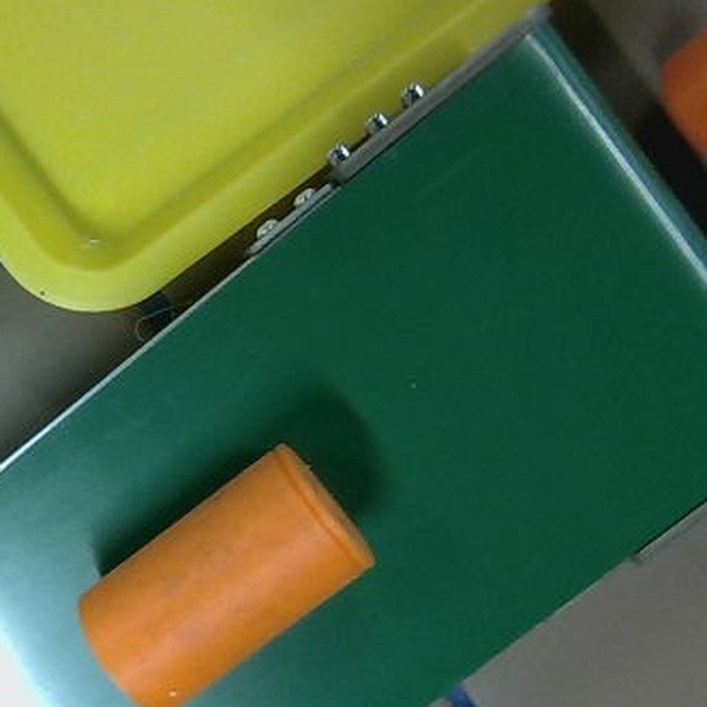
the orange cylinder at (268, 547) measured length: 8.6 cm.
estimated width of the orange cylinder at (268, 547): 4.6 cm.
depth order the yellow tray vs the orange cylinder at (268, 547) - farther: The yellow tray.
